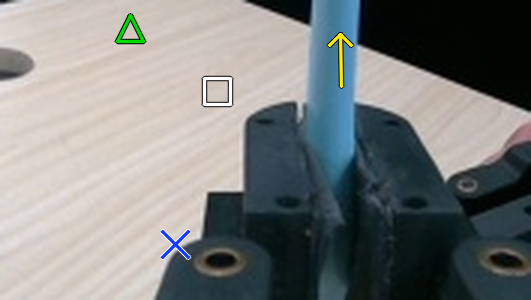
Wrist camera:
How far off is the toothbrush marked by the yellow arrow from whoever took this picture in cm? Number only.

9.2

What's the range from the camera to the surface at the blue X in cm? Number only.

31.8

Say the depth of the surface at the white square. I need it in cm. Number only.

45.5

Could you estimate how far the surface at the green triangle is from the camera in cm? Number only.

52.3

